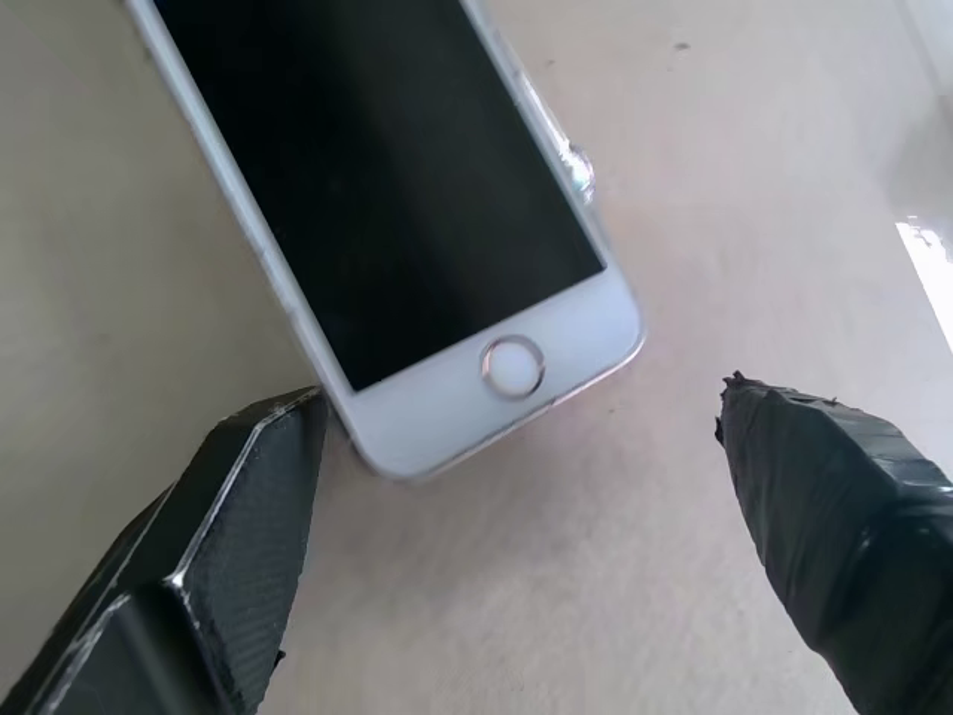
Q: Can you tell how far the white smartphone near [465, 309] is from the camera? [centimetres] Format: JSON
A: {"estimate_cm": 9.9}
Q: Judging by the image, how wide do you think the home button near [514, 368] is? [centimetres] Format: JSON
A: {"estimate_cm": 1.1}
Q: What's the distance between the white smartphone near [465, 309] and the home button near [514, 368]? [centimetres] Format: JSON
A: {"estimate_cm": 1.3}
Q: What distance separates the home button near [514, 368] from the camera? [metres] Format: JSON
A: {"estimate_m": 0.099}
